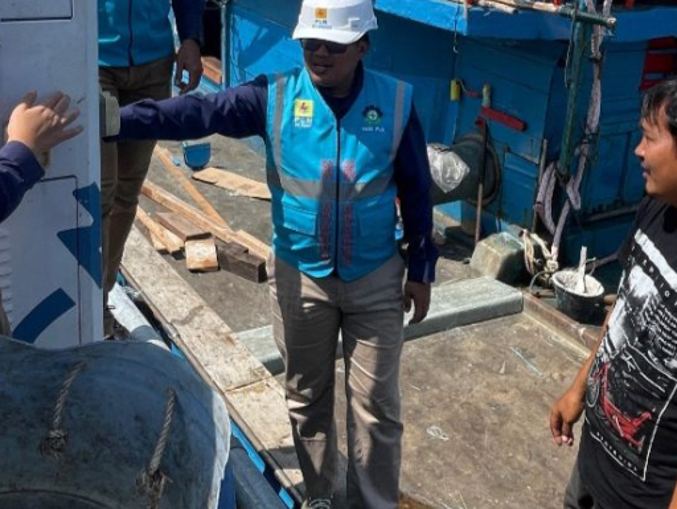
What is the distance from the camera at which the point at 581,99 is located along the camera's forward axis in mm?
6325

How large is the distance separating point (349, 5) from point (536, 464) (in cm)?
277

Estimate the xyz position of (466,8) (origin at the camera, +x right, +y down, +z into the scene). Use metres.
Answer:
(0.88, -1.72, 5.72)

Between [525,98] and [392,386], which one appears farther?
[525,98]

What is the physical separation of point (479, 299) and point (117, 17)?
130 inches

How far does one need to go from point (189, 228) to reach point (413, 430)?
2.70 metres

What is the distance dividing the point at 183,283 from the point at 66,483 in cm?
284

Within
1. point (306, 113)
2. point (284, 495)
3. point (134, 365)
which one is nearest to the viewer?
point (134, 365)

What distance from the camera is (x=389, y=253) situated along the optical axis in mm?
2942

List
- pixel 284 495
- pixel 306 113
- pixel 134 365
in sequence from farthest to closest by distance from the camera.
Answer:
pixel 284 495 → pixel 306 113 → pixel 134 365

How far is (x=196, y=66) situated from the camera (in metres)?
3.74

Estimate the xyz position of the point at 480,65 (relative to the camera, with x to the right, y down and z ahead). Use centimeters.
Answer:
(117, -160, 694)

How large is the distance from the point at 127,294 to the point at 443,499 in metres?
2.04

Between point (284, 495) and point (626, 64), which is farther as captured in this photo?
point (626, 64)

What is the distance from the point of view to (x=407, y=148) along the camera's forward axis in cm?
293

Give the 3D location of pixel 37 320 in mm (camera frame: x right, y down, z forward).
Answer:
(-1043, 223, 2829)

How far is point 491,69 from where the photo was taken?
6.84m

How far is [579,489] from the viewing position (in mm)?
2569

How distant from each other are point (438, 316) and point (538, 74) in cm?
216

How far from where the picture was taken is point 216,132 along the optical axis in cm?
286

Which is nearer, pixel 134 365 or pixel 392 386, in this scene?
pixel 134 365

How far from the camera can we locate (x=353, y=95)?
2787mm

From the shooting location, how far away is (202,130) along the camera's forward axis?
296 cm
